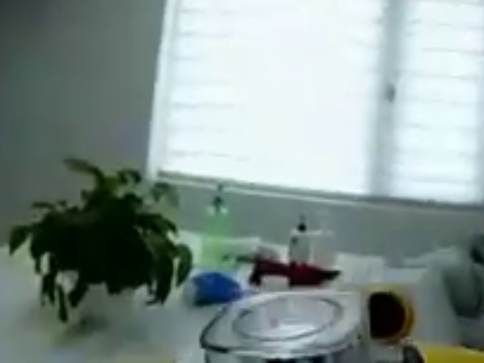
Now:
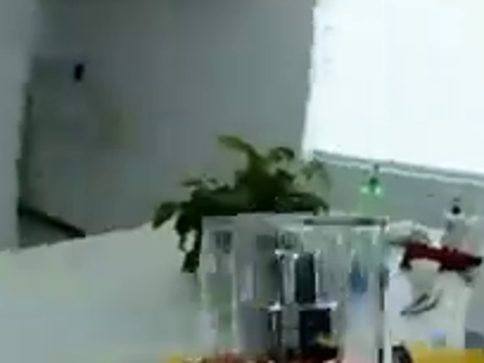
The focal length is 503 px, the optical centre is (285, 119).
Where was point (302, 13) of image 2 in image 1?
[152, 34]
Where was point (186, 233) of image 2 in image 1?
[41, 256]
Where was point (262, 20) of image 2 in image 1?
[111, 40]
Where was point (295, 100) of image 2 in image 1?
[141, 121]
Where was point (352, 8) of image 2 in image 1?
[200, 31]
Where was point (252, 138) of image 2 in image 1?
[98, 160]
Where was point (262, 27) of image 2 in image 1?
[110, 47]
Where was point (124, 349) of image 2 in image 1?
out of view
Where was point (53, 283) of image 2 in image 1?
out of view
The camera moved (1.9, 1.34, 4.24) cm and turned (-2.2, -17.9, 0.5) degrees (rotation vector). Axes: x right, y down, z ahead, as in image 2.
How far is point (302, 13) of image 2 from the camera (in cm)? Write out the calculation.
Same point in image 1: (152, 34)
Lens distortion: small
Without the rotation = (152, 34) rotated by (2.2, 17.9, -0.5) degrees = (311, 17)
Disparity in x = 311 − 302 = 9 px, too small to triangulate
Depth by eye ≈ 268.1 cm
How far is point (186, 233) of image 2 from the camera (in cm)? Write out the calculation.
Same point in image 1: (41, 256)
Lens distortion: too large to triangulate
Depth by eye ≈ 109.9 cm
